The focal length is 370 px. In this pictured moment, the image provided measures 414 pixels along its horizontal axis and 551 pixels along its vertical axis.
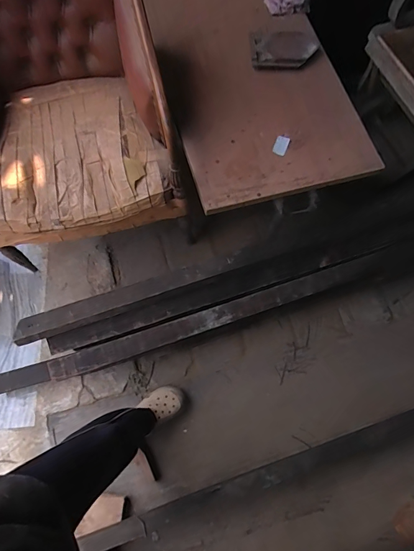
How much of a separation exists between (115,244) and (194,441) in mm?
857

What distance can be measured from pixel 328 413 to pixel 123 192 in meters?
1.051

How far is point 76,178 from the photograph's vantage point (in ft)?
3.792

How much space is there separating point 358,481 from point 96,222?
4.120ft

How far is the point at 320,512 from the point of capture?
1.260 metres

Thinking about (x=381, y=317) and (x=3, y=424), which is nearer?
(x=3, y=424)

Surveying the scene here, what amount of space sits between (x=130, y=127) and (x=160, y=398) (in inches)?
36.35

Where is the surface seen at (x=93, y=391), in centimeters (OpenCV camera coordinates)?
(-41.9, 42.9, 137.1)

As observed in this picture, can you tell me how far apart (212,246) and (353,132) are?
66.6 centimetres

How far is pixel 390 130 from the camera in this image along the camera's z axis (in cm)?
174.7

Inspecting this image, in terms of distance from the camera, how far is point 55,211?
114.0 cm

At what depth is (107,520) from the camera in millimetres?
1182

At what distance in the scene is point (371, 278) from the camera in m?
1.347

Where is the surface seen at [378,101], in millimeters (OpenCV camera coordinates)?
(802, -816, 1737)

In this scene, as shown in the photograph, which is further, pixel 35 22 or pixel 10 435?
pixel 10 435

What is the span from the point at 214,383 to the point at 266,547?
0.549 meters

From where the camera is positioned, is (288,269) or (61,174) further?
(288,269)

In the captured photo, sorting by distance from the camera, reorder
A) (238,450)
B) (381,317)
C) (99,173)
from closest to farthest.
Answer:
(99,173) < (238,450) < (381,317)

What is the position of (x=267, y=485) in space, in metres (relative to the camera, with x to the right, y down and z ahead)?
(0.194, 0.673, 1.189)

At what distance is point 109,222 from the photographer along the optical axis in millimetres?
1186

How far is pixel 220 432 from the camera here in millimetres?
1327

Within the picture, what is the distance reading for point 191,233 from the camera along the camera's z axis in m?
1.564

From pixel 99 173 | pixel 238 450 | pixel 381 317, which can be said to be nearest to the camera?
pixel 99 173
